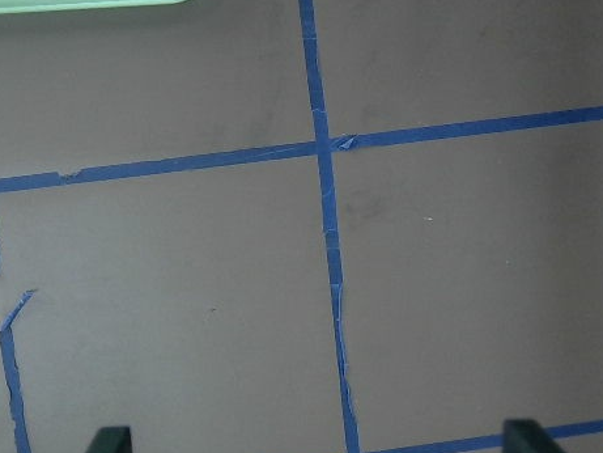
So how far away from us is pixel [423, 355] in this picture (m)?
0.47 m

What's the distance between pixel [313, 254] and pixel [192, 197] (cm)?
10 cm

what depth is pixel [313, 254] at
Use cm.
45 cm

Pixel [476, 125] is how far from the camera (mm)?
451 mm

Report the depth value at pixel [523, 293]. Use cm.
47 cm

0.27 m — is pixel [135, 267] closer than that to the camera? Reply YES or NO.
NO

